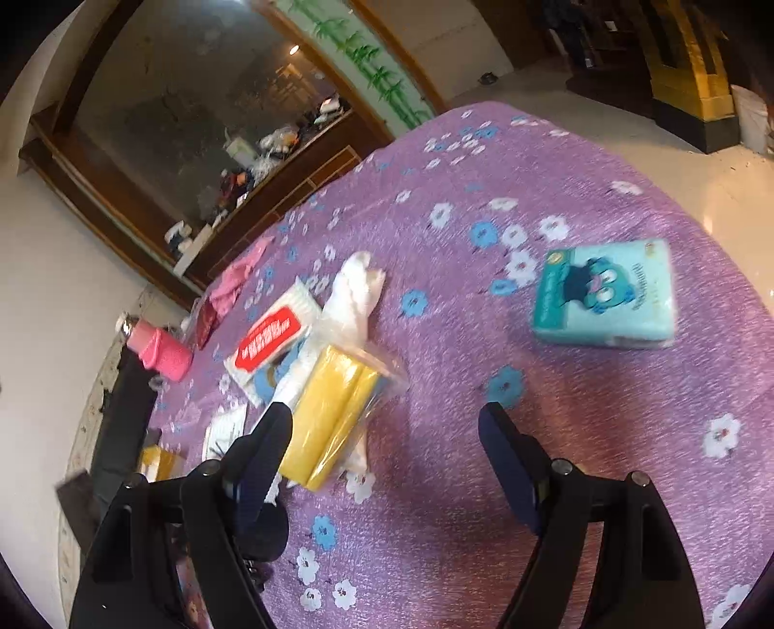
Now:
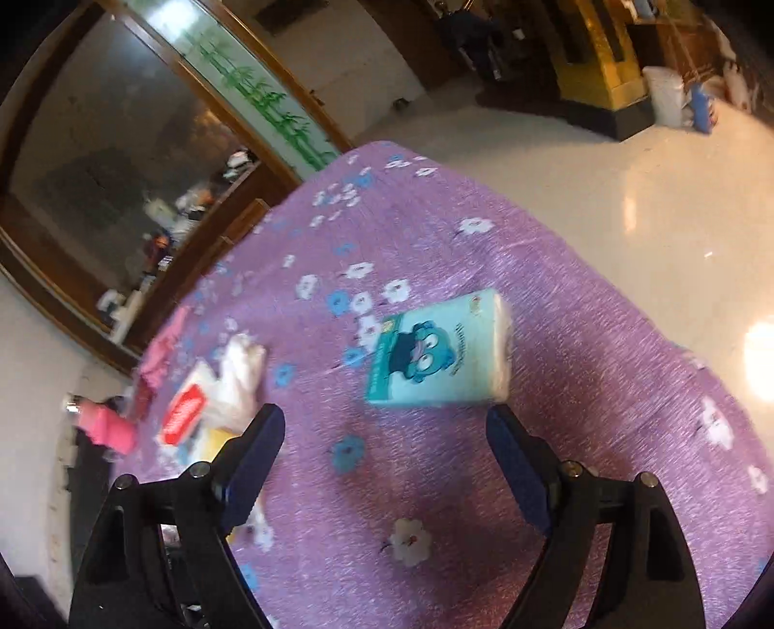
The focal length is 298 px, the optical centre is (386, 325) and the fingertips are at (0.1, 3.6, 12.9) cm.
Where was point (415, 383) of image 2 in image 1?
[595, 314]
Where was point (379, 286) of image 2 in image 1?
[532, 221]
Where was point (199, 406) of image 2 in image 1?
[288, 330]
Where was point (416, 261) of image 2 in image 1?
[569, 205]
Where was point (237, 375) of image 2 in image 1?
[354, 296]
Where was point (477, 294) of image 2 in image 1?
[650, 241]
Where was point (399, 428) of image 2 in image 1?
[559, 365]
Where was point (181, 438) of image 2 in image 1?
[260, 363]
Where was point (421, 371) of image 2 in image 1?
[601, 302]
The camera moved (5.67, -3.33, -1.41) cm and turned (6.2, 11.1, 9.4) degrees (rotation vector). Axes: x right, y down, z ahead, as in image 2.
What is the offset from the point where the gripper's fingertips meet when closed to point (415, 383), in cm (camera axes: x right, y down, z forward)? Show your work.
Match in image 1: (595, 314)
Lens distortion: too large to triangulate
Estimated depth ≈ 14.2 cm
Right of the camera = (x - centre x) * depth / focal length = (415 - 386) * 14.2 / 298 = 1.4 cm
Down from the camera = (y - centre y) * depth / focal length = (383 - 325) * 14.2 / 298 = 2.8 cm
From the fingertips = (right, down, depth) - fingertips = (1.4, 2.8, 14.2) - (0.1, 3.6, 12.9) = (1.3, -0.8, 1.3) cm
Is that point where the fingertips would close? maybe
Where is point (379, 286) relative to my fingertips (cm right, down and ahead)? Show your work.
Match in image 1: (532, 221)
Lens distortion: too large to triangulate
Estimated depth ≈ 20.9 cm
Right of the camera = (x - centre x) * depth / focal length = (379 - 386) * 20.9 / 298 = -0.5 cm
Down from the camera = (y - centre y) * depth / focal length = (286 - 325) * 20.9 / 298 = -2.7 cm
From the fingertips = (right, down, depth) - fingertips = (-0.5, -2.7, 20.9) - (0.1, 3.6, 12.9) = (-0.6, -6.3, 8.0) cm
Is that point where the fingertips would close? no
